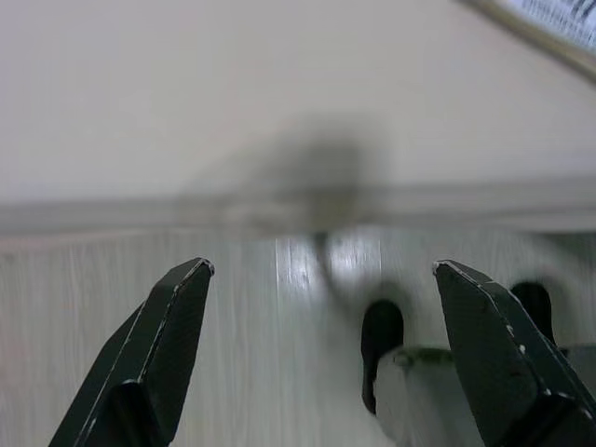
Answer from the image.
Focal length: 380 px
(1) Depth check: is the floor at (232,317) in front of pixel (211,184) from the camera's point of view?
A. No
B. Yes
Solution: A.
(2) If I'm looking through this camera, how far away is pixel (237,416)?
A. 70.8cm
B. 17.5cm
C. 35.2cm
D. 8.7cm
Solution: A.
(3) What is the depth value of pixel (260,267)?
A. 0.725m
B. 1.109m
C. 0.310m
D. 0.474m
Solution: A.
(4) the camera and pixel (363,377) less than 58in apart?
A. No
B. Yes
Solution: B.
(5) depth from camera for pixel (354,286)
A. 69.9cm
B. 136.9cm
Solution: A.
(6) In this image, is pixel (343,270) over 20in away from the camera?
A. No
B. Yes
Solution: B.
